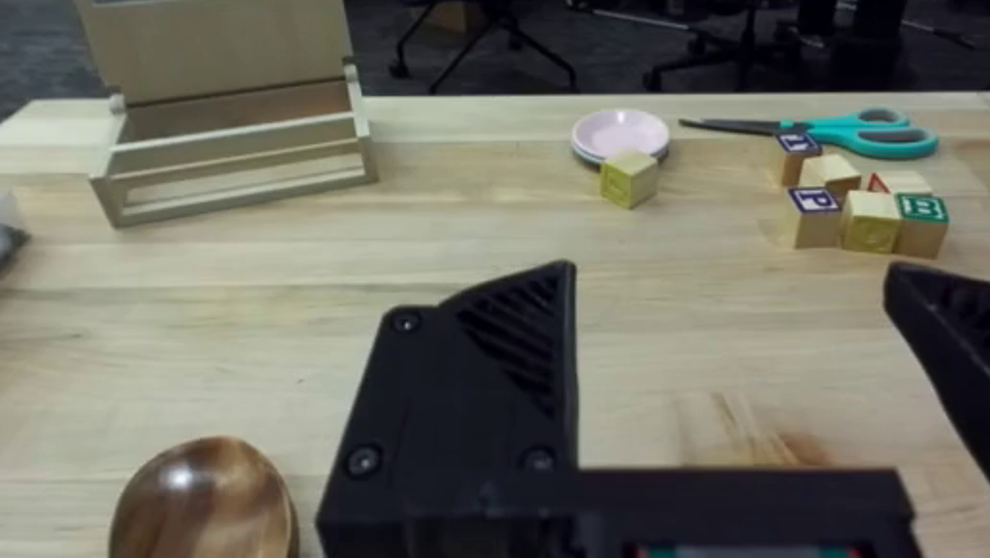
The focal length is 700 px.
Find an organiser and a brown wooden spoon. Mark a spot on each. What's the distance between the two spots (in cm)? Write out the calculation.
Organiser: at (222, 77), depth ≈ 57.4 cm
Brown wooden spoon: at (206, 501), depth ≈ 30.8 cm
Offset across the image ≈ 27.2 cm
Depth offset = 57.4 - 30.8 = 26.6 cm
Total distance = √(offset across the image² + depth offset²) = √(27.2² + 26.6²) = 38.0 cm
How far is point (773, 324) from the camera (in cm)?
41.7
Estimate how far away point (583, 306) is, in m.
0.430
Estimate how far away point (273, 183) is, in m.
0.527
